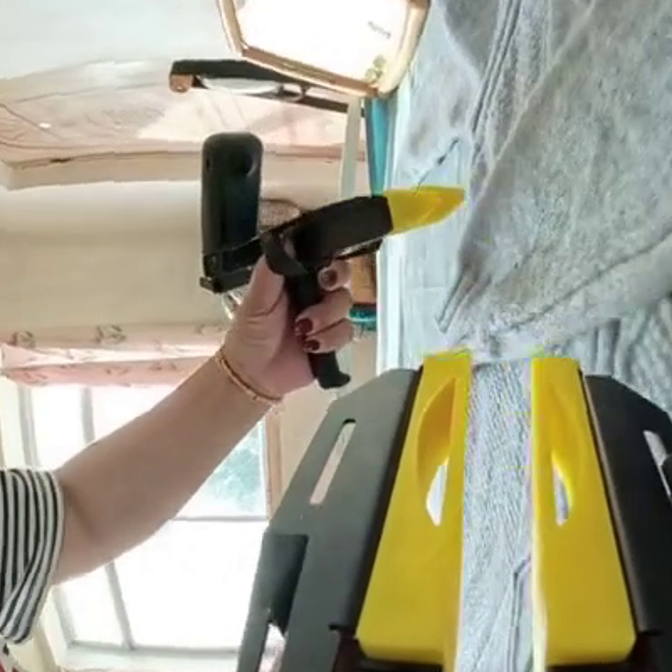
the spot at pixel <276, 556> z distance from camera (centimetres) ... 8
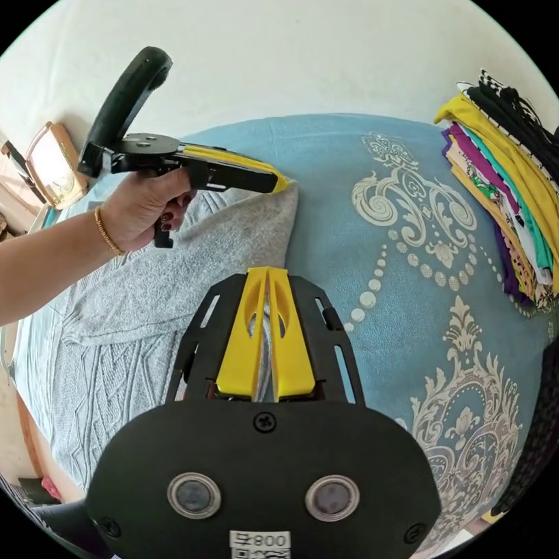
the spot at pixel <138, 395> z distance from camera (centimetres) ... 17
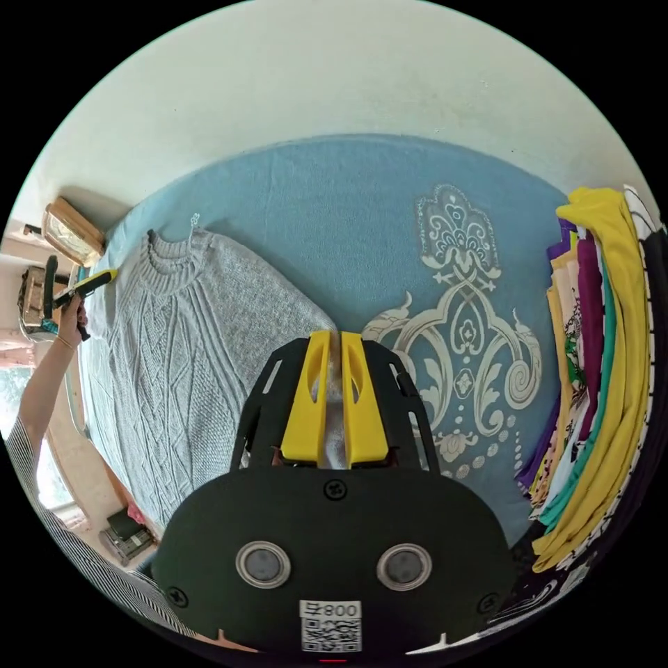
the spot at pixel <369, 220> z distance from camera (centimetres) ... 18
